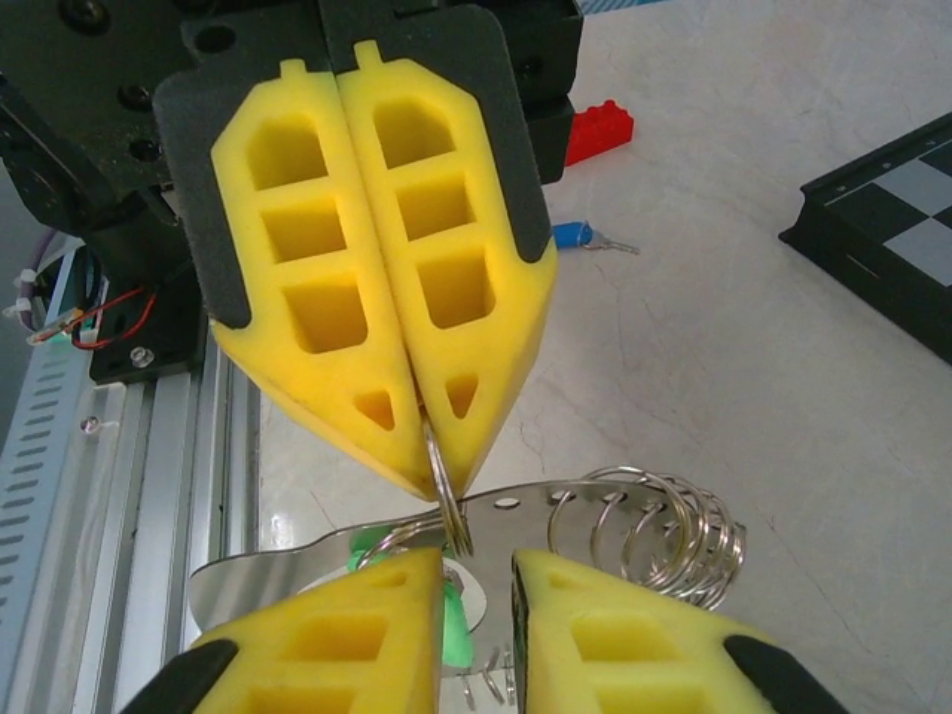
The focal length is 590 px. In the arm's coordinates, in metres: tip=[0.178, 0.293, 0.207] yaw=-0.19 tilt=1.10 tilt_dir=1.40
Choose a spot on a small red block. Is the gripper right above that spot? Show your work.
Small red block: at (600, 131)
Where the gripper would land: (496, 713)
Gap right in the image ≈ 0.091 m
Gap up in the image ≈ 0.386 m
Image right, in the arm's axes = (cos(yaw), sin(yaw)) = (cos(-0.19), sin(-0.19)) = (0.982, -0.189)
Image up, in the arm's axes = (-sin(yaw), cos(yaw)) = (0.189, 0.982)
Move = gap right × image right + gap up × image up = 0.091 × (0.982, -0.189) + 0.386 × (0.189, 0.982) = (0.162, 0.362) m
Goal = tip + move = (0.178, 0.293) + (0.162, 0.362) = (0.340, 0.655) m
Length of the move = √(0.162² + 0.362²) = 0.397 m
Lined up (within 0.02 m)? 0.397 ≥ 0.02, so no
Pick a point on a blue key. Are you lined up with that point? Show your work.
Blue key: at (573, 234)
Where the gripper would land: (496, 713)
Gap right in the image ≈ 0.061 m
Gap up in the image ≈ 0.283 m
Image right, in the arm's axes = (cos(yaw), sin(yaw)) = (cos(-0.19), sin(-0.19)) = (0.982, -0.189)
Image up, in the arm's axes = (-sin(yaw), cos(yaw)) = (0.189, 0.982)
Move = gap right × image right + gap up × image up = 0.061 × (0.982, -0.189) + 0.283 × (0.189, 0.982) = (0.113, 0.266) m
Goal = tip + move = (0.178, 0.293) + (0.113, 0.266) = (0.291, 0.559) m
Length of the move = √(0.113² + 0.266²) = 0.289 m
Lined up (within 0.02 m)? 0.289 ≥ 0.02, so no
